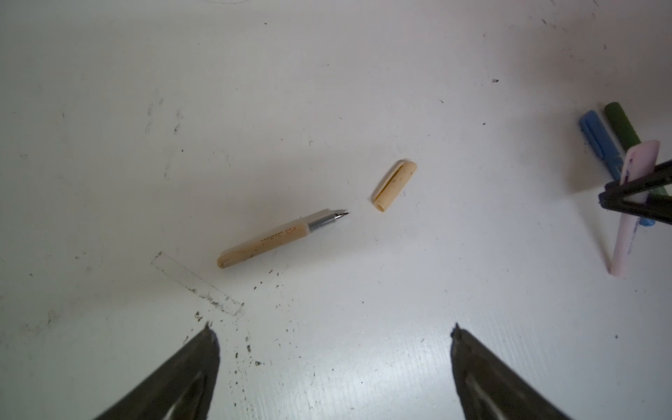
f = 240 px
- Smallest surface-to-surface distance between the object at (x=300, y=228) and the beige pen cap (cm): 2.9
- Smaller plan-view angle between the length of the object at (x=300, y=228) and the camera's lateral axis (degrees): 21
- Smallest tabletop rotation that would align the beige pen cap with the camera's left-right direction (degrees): 48
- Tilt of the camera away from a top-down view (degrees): 13
